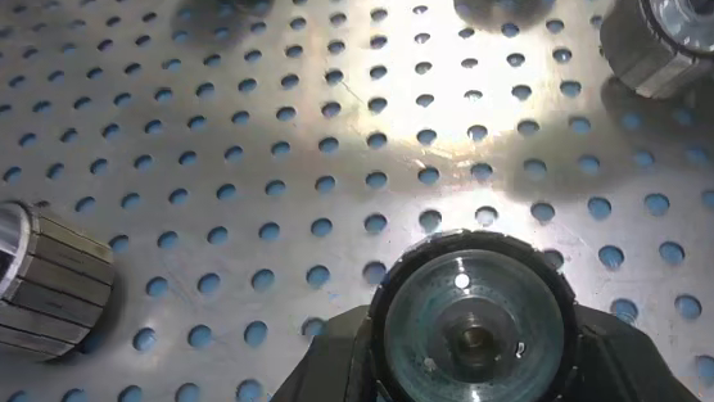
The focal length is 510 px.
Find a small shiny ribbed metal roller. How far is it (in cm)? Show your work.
Position in the image: (55, 270)
Edge pixels: (57, 221), (57, 356)
Size in the image = 356 − 221 = 135 px
Actual size ≈ 3.2 cm
Depth = focal length × actual size / size in the image = 510 × 3.2 / 135 = 12.1 cm
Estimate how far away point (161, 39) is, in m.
0.185
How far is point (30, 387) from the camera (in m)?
0.123
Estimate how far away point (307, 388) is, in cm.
7.9
